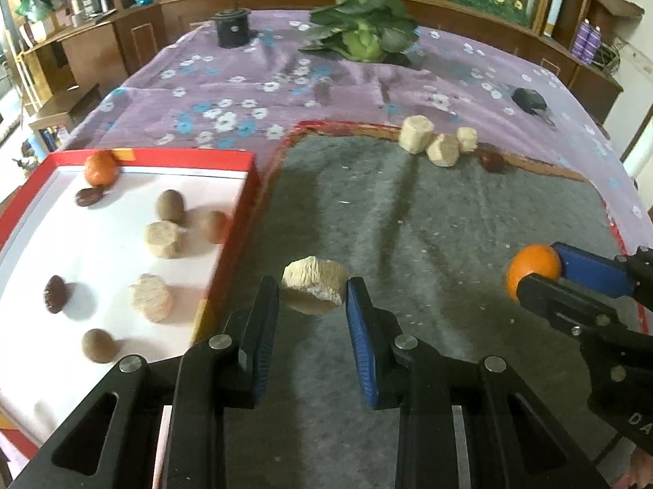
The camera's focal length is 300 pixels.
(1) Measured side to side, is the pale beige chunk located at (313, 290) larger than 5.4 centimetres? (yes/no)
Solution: no
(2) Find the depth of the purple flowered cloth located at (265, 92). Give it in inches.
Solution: Its depth is about 13.5 inches.
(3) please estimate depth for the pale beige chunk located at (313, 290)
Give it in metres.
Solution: Close to 0.113 metres.
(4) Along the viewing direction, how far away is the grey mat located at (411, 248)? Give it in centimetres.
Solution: That's 20.6 centimetres.
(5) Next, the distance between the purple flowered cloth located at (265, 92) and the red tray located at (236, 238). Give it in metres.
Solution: The distance is about 0.224 metres.
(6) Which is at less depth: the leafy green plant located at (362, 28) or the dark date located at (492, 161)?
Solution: Should be the dark date.
